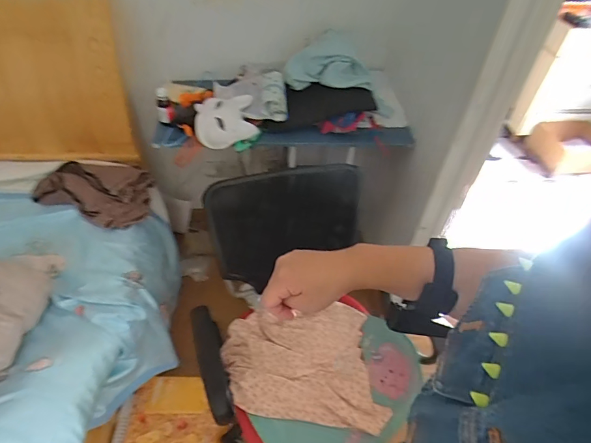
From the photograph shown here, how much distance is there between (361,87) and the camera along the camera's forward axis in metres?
1.240

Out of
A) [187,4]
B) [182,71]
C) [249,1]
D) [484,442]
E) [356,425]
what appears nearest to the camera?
[484,442]

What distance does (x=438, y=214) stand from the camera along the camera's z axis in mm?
1215

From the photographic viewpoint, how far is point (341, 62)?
4.019ft

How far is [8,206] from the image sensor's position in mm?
1371

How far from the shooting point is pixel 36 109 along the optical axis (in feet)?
4.663

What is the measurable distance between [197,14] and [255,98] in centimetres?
43.4

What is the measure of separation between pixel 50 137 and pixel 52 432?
107.0 cm

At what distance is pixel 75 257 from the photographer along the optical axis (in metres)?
1.209

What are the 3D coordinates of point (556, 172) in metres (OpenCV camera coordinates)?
(1.578, -0.294, 2.397)

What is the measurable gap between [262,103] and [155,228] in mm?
626

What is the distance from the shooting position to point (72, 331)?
100.3 cm

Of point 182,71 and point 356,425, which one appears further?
point 182,71

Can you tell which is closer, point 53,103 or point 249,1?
point 249,1

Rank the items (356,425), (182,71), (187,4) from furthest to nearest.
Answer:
(182,71)
(187,4)
(356,425)

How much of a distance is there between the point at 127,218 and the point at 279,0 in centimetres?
84.4

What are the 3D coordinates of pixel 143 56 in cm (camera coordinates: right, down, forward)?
(-65.0, -70.5, 164.6)

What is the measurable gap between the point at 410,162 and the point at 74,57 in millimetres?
1188

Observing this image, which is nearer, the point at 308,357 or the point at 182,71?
the point at 308,357

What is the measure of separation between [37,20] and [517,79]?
4.715ft

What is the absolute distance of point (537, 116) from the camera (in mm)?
2294

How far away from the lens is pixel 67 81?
1.377 m

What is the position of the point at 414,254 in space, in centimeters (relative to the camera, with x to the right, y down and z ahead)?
(13.4, 3.7, 44.5)
